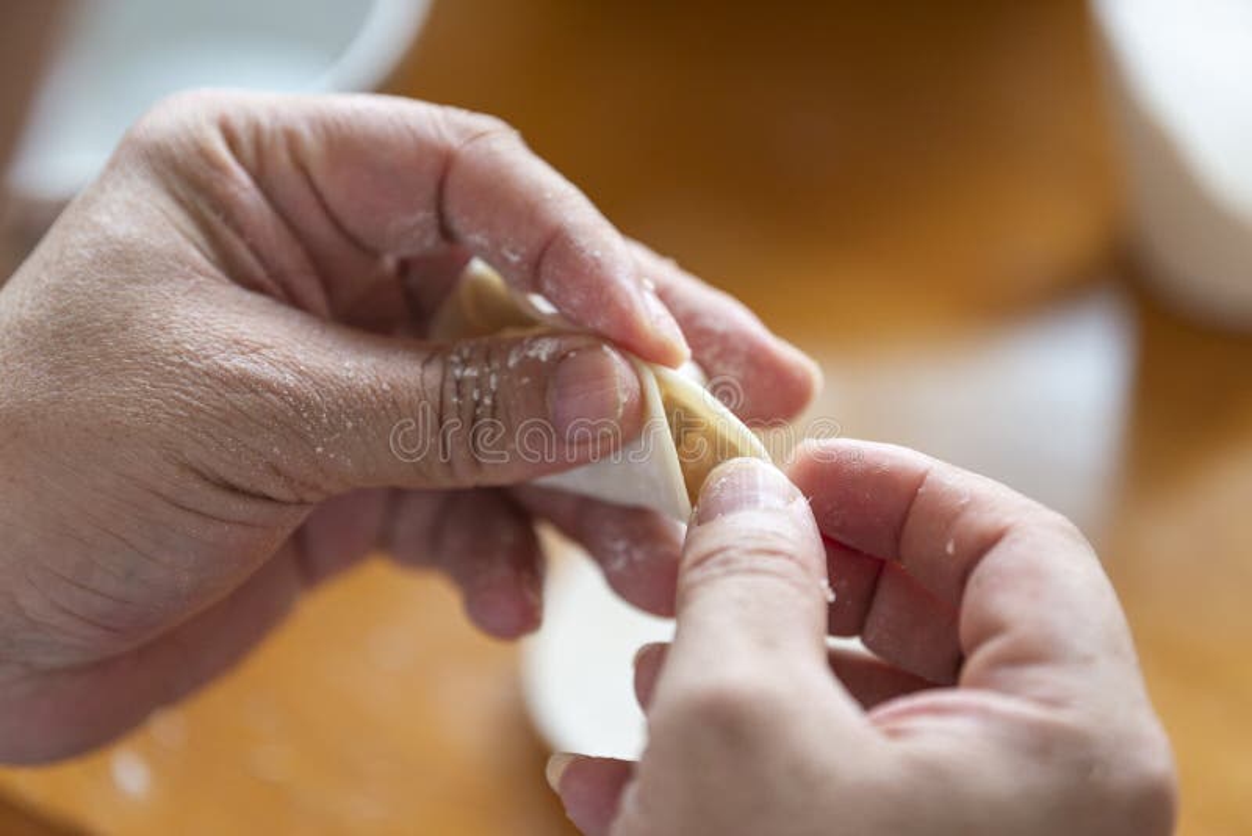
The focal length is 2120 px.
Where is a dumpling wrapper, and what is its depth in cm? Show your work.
Location: (662, 393)
Endpoints: (456, 290), (706, 475)
Size in the image = sqrt((706 - 456)^2 + (475 - 290)^2) = 311 px
Actual size: about 4.6 cm
Distance from the camera = focal length * actual size / size in the image = 2120 * 4.6 / 311 = 31.4 cm
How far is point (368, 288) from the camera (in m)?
0.360
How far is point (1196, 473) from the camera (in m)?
0.422
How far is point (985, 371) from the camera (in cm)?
44.3
